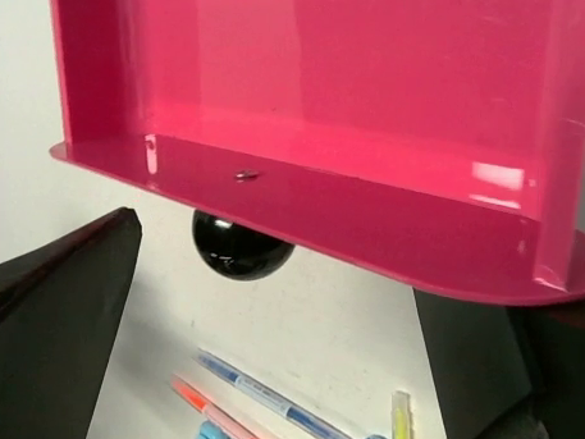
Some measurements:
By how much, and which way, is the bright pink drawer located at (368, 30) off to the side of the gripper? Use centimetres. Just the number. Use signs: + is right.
+2.6
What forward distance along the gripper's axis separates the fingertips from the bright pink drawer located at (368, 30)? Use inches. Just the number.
1.2
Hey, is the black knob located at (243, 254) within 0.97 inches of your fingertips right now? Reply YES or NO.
YES
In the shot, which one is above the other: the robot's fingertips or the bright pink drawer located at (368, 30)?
the bright pink drawer located at (368, 30)
